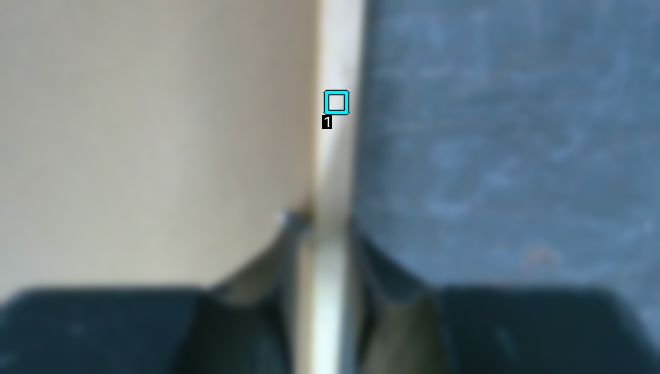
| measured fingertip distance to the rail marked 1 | 2.2 in |
